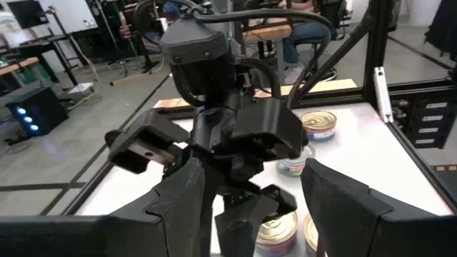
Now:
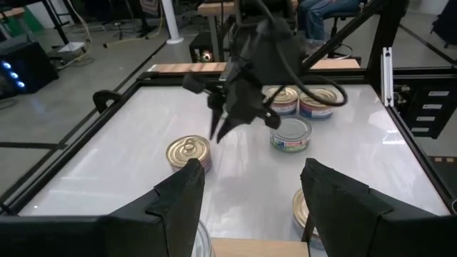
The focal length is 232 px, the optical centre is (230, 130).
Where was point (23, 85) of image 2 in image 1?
[36, 128]
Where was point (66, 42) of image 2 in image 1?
[75, 84]
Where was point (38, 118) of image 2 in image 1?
[51, 158]
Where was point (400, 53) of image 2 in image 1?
[397, 65]
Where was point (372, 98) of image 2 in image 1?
[371, 115]
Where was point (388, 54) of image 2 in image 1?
[380, 73]
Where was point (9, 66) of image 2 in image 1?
[24, 112]
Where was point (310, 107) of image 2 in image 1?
[312, 130]
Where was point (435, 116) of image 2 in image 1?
[438, 126]
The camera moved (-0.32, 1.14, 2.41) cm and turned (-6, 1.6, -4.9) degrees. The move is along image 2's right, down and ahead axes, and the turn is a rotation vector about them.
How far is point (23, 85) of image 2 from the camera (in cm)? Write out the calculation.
Same point in image 1: (36, 128)
Lens distortion: small
Corrected for the turn = (36, 128) rotated by (6, -1.6, 4.9) degrees = (25, 86)
Shift in x = 25 - 23 = 2 px, too small to triangulate
Depth by eye ~ 295.4 cm
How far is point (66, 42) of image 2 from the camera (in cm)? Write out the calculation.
Same point in image 1: (75, 84)
Lens distortion: small
Corrected for the turn = (75, 84) rotated by (6, -1.6, 4.9) degrees = (66, 43)
Shift in y = 43 - 42 = 1 px, too small to triangulate
Depth by eye ~ 412.8 cm
